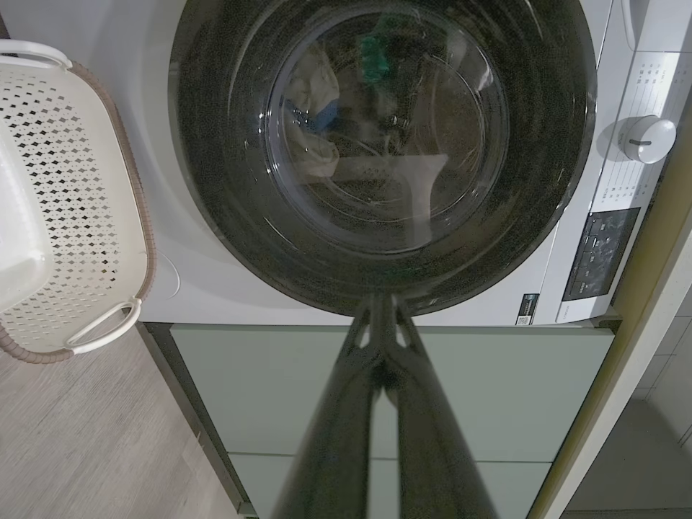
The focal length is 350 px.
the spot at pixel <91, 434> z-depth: 23.8in.
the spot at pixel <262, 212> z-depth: 18.3in.
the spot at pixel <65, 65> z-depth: 14.6in.
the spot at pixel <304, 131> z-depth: 20.1in.
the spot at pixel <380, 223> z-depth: 20.3in.
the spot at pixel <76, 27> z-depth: 15.9in.
